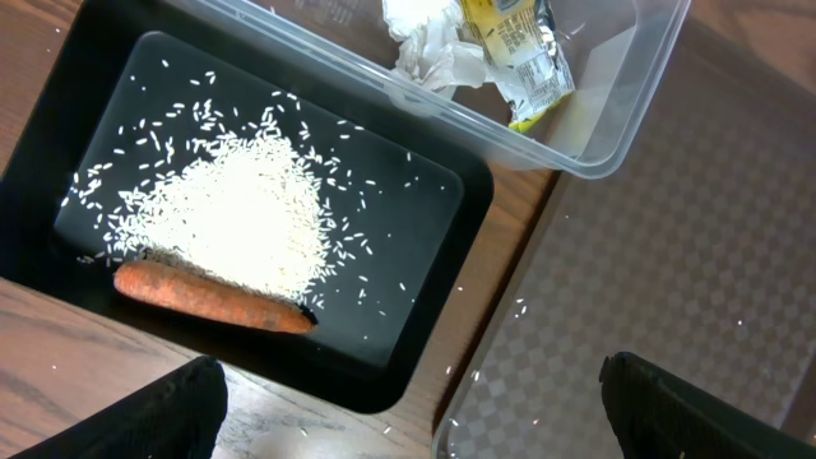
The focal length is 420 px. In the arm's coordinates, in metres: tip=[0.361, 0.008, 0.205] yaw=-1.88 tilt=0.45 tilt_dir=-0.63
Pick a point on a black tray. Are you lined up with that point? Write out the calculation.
Black tray: at (349, 364)
Where the gripper would land: (365, 268)
Gap right in the picture ≈ -0.011 m
Gap up in the picture ≈ -0.071 m
Picture right, in the arm's axes = (cos(yaw), sin(yaw)) = (cos(-1.88), sin(-1.88)) = (-0.304, -0.953)
Picture up, in the arm's axes = (-sin(yaw), cos(yaw)) = (0.953, -0.304)
Move = gap right · picture right + gap up · picture up = -0.011 · (-0.304, -0.953) + (-0.071) · (0.953, -0.304) = (-0.064, 0.032) m
Goal = tip + move = (0.361, 0.008) + (-0.064, 0.032) = (0.297, 0.040) m
Distance to move = √((-0.064)² + 0.032²) = 0.072 m
Lined up (within 0.02 m)? 0.072 ≥ 0.02, so no
